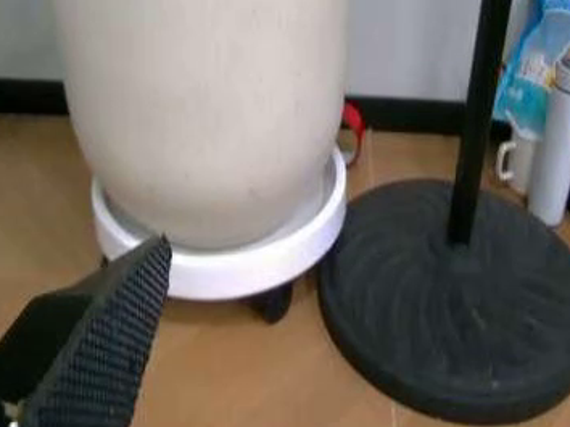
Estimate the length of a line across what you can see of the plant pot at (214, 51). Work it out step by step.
Real size ≈ 34.8 cm
Edge pixels: (61, 51), (345, 51)
Size in the image = 345 − 61 = 284 px
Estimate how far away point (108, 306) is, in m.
0.09
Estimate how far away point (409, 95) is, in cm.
116.3
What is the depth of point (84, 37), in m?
0.59
